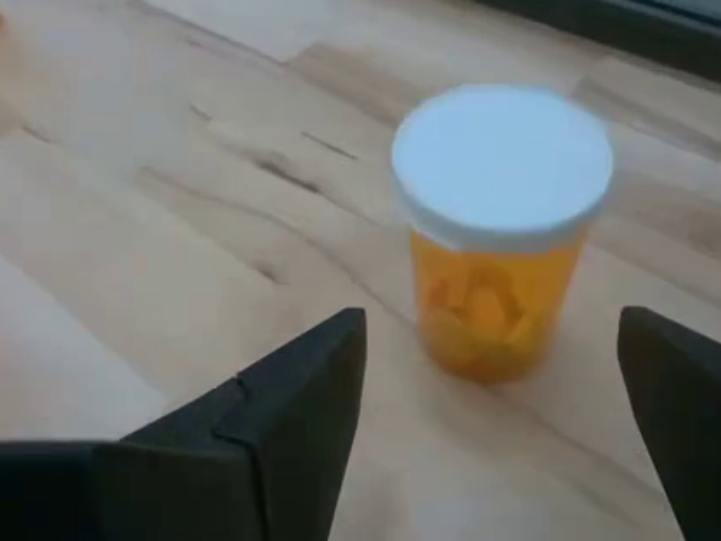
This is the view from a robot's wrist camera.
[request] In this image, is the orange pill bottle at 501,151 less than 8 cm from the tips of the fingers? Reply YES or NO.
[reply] YES
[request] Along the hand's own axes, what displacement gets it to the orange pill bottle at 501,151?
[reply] 0.2 cm right, 3.1 cm up, 1.9 cm forward
